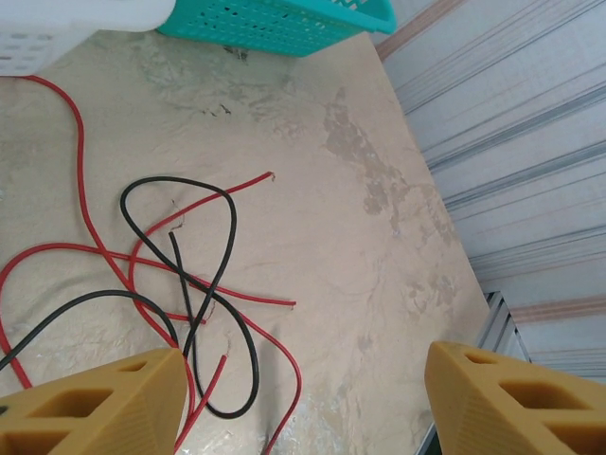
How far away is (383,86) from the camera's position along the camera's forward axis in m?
0.57

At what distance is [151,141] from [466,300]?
48.5 cm

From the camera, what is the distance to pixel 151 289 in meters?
0.23

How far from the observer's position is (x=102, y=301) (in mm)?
213

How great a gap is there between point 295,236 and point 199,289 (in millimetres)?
111

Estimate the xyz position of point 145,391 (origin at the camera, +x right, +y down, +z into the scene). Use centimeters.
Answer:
(-3.1, 3.3, 7.3)

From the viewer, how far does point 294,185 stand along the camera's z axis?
35.9 centimetres

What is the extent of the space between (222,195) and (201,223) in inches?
1.28

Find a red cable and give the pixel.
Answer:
(80, 161)

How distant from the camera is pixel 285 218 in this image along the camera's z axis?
33.7 cm

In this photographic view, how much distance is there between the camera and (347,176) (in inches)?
16.80

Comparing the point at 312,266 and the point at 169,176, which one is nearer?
the point at 169,176

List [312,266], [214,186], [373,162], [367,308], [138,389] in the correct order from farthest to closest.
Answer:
1. [373,162]
2. [367,308]
3. [312,266]
4. [214,186]
5. [138,389]

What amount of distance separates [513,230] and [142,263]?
59.0cm

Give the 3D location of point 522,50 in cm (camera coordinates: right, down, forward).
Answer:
(32.7, -25.5, 53.5)

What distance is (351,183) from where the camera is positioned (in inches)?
16.88

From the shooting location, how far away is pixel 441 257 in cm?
53.3

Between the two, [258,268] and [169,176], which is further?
[258,268]
